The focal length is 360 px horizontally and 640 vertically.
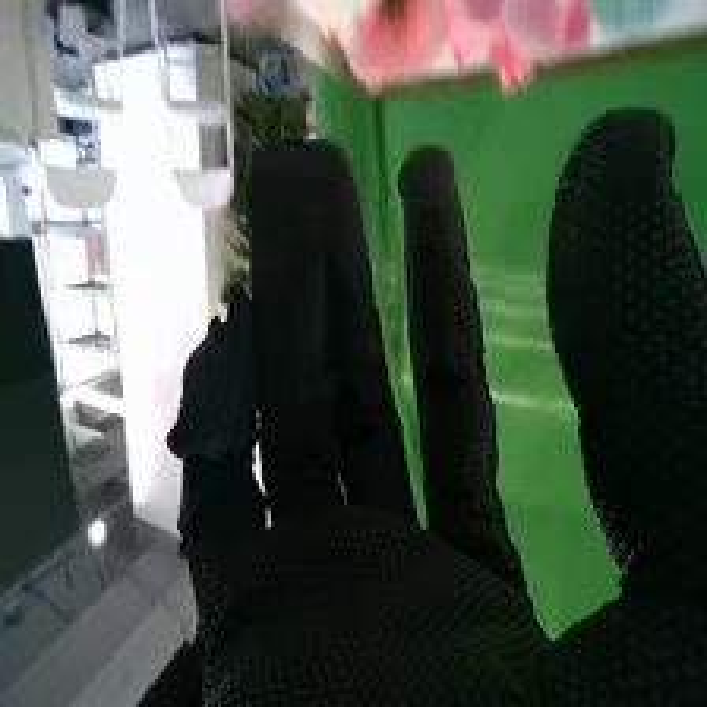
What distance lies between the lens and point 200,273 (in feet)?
9.781

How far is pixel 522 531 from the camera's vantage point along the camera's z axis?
1236 millimetres

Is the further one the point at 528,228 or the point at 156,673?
the point at 156,673

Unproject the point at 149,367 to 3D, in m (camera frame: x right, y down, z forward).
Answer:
(-1.916, 0.087, 3.283)

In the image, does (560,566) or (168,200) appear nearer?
(560,566)

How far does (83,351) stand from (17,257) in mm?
4634

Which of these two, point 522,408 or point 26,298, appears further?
point 522,408

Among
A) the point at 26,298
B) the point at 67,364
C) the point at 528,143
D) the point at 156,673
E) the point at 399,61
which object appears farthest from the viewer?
the point at 67,364

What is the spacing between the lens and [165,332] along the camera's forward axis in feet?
10.424

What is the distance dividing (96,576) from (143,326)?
142.9cm

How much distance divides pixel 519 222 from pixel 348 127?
630 mm

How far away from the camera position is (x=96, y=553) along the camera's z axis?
348.2 cm

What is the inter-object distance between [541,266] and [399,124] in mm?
539

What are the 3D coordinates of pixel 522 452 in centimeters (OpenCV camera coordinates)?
(56.1, 19.4, 120.4)

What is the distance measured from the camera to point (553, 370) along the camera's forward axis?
1141mm

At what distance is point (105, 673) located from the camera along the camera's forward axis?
2602mm

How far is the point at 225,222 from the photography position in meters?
3.103

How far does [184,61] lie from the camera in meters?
2.832

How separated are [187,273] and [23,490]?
254.2 centimetres

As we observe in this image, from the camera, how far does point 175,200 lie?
9.768ft

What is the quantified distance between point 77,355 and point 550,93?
5277mm

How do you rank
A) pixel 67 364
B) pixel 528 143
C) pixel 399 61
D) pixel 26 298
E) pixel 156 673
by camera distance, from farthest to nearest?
pixel 67 364 → pixel 156 673 → pixel 528 143 → pixel 26 298 → pixel 399 61

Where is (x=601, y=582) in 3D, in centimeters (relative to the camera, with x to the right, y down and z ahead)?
(80.6, 43.0, 116.5)
